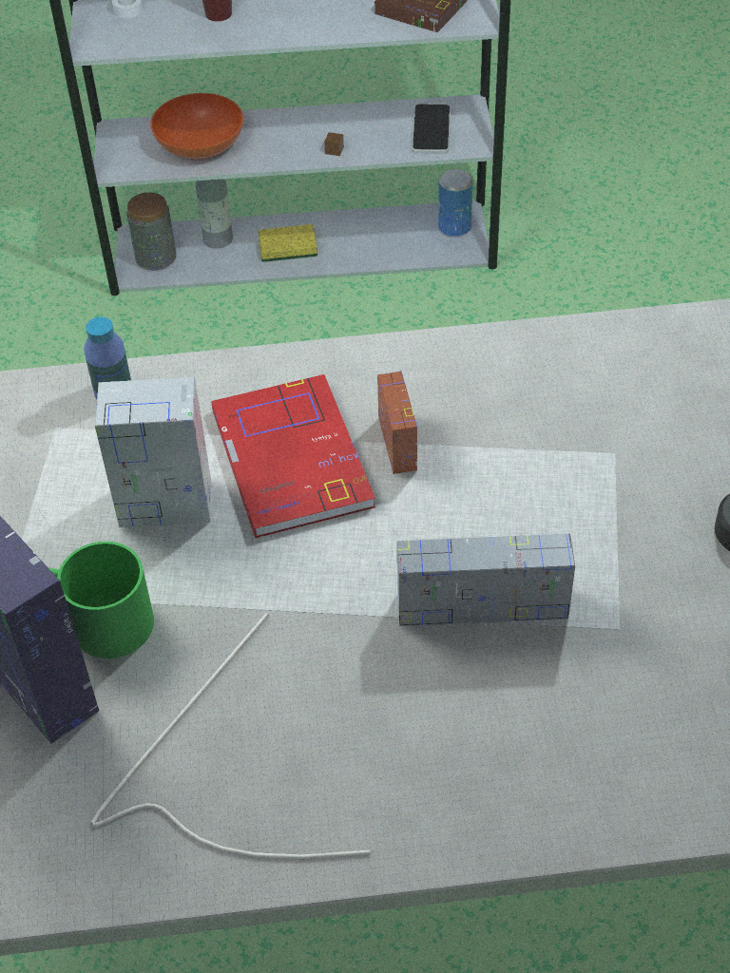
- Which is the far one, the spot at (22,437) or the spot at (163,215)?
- the spot at (163,215)
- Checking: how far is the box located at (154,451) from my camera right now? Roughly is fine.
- 1.5 meters
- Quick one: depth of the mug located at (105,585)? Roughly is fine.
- 1.6 meters
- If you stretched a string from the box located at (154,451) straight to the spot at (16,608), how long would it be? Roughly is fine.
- 0.3 meters
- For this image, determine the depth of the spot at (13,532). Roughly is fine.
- 1.4 meters
